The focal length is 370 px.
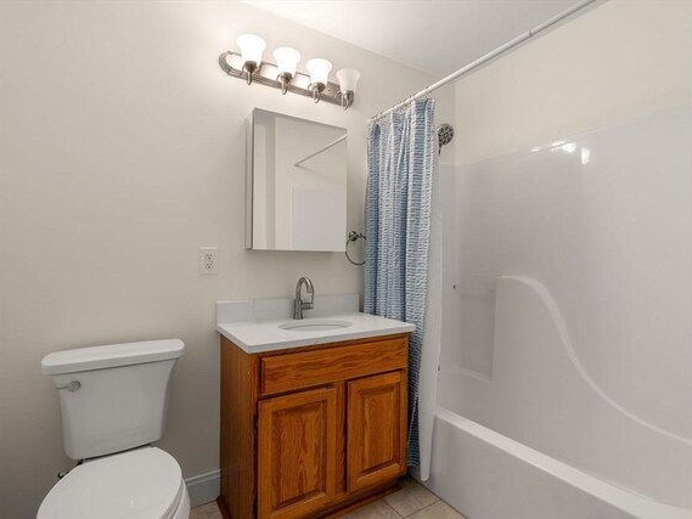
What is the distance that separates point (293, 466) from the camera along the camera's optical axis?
1451mm

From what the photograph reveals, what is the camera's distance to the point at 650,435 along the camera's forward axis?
5.36ft

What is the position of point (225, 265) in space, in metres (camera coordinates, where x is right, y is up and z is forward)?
(-0.59, -0.03, 1.80)

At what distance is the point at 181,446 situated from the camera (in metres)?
1.70

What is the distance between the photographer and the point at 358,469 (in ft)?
5.26

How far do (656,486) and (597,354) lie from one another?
0.58 meters

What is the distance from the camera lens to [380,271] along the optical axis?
2054mm

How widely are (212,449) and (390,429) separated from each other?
0.87m

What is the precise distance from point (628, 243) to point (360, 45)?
5.98 feet

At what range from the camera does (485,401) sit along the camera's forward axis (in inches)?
91.6

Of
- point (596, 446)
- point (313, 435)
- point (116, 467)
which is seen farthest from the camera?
point (596, 446)

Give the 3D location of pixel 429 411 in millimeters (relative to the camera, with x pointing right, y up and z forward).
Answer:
(397, -719, 1733)

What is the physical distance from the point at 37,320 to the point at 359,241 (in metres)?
1.56

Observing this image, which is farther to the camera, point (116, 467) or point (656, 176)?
point (656, 176)

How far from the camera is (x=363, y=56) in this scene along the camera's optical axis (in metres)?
2.24

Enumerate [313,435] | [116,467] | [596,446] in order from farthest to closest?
[596,446]
[313,435]
[116,467]

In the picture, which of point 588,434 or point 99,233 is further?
point 588,434

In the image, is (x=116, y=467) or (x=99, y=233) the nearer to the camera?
(x=116, y=467)

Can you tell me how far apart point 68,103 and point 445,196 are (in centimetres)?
221

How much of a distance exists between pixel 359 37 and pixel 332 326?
1666mm

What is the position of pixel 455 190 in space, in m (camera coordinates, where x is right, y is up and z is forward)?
(0.81, 0.51, 2.71)

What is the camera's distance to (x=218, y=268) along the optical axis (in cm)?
178

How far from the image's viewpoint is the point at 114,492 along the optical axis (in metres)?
1.04
